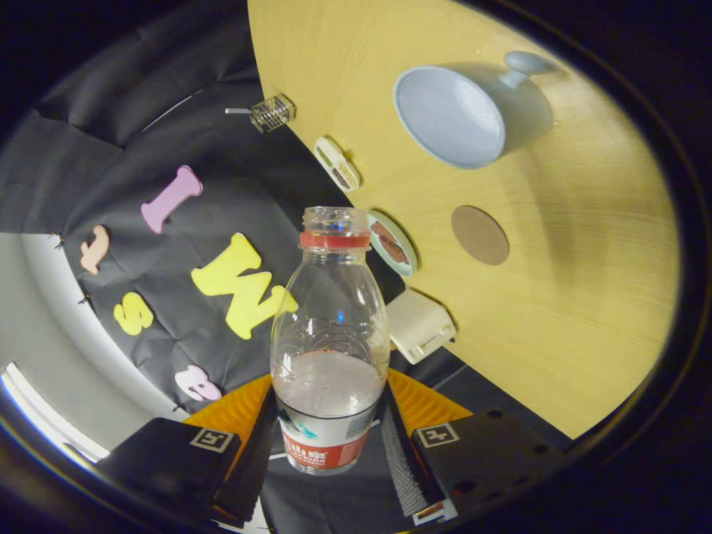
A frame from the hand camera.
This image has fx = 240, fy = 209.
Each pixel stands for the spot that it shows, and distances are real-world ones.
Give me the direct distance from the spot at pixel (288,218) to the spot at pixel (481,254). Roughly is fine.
roughly 63 cm
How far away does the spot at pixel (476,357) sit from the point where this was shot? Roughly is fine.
roughly 59 cm
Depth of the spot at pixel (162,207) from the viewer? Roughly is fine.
roughly 64 cm
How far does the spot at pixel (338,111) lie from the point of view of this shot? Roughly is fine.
roughly 33 cm
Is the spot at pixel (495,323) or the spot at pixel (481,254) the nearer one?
the spot at pixel (481,254)
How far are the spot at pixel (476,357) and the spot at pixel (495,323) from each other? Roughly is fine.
roughly 27 cm
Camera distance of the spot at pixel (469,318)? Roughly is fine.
roughly 50 cm
